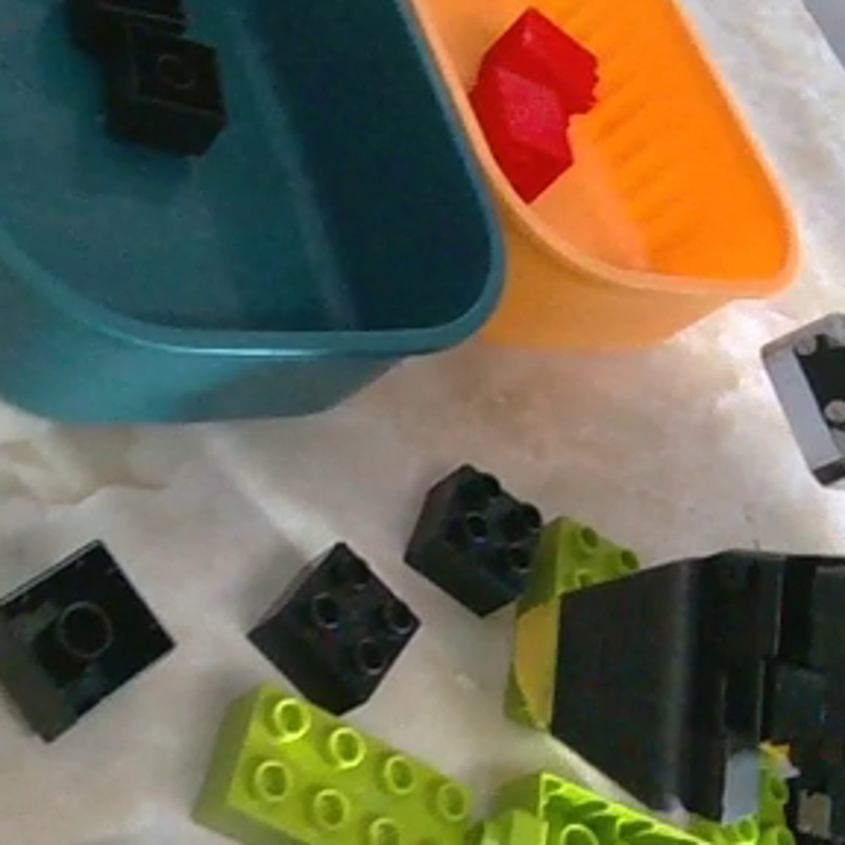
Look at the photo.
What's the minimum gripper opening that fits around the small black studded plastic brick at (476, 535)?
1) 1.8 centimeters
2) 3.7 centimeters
2
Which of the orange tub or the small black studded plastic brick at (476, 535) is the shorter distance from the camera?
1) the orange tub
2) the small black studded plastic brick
2
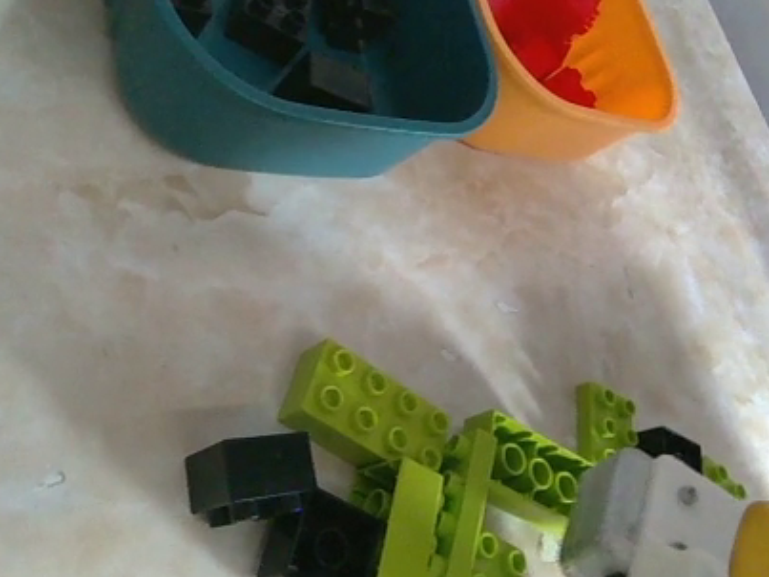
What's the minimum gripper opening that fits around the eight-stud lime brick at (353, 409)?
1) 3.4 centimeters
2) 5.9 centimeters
1
